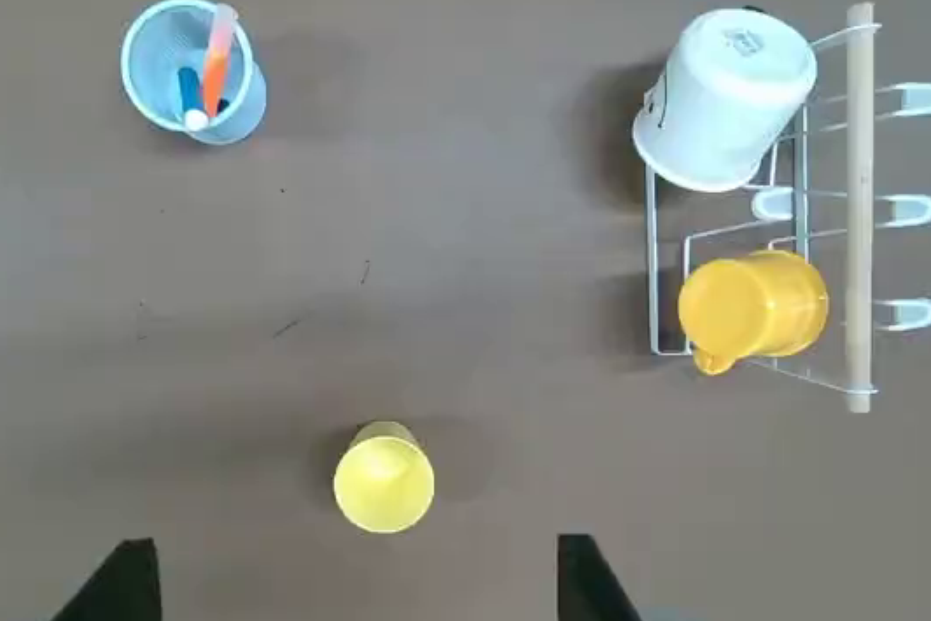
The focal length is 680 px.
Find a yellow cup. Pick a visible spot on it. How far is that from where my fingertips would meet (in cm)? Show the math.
Where the fingertips would meet: at (364, 539), depth ≈ 15.6 cm
Yellow cup: at (382, 478), depth ≈ 54.9 cm
Ahead = object depth - fingertip depth = 54.9 - 15.6 = 39.3 cm
Right of the fingertips ≈ -0.7 cm
Down from the fingertips ≈ 8.8 cm
Distance = √(ahead² + right² + down²) = √(39.3² + (-0.7)² + 8.8²) = 40.3 cm
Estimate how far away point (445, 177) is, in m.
0.568
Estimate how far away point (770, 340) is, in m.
0.427
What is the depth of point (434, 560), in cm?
60.4
